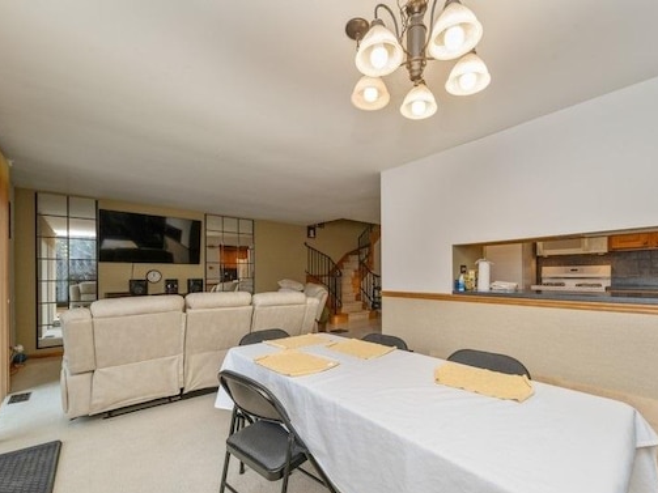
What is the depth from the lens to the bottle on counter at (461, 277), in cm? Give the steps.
Opposite edges: (461, 264), (460, 292)
True span parallel to the image plane ~ 27.5 cm
Span in the image = sqrt((461 - 460)**2 + (292 - 264)**2) = 28 px
Focal length ~ 320 px
Depth = focal length * true span / span in the image = 320 * 27.5 / 28 = 314.3 cm
